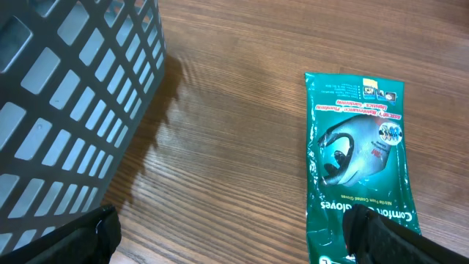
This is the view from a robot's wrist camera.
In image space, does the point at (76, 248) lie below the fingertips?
yes
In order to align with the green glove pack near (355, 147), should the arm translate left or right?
right
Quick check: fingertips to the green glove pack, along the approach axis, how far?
around 19.4 centimetres
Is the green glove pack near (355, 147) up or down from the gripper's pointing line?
down
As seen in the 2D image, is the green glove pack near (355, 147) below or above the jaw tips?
above
